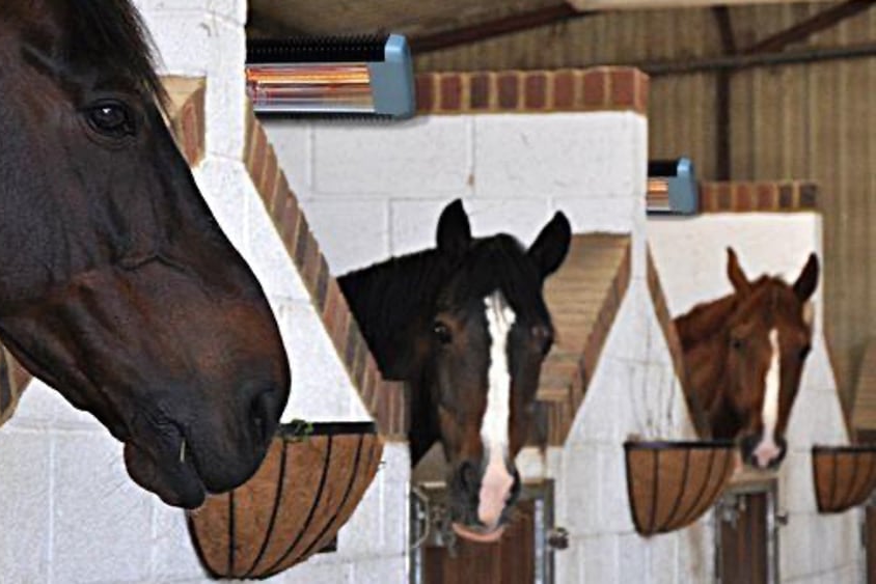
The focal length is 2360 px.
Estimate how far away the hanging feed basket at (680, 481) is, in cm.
549.2
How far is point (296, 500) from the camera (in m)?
2.984
